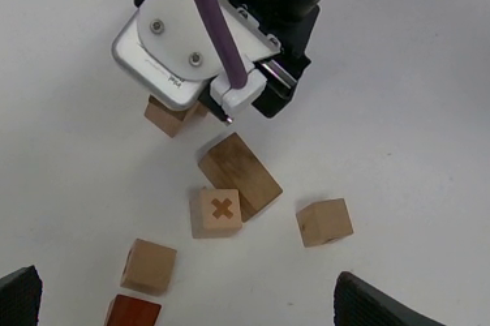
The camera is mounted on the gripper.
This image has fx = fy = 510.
In this photo, the way the tan cube at x=323, y=221 must go, left or right, to reach the dark brown block at x=132, y=316 is left.
Vertical direction of the dark brown block at x=132, y=316 from the tan cube at x=323, y=221 in the frame: down
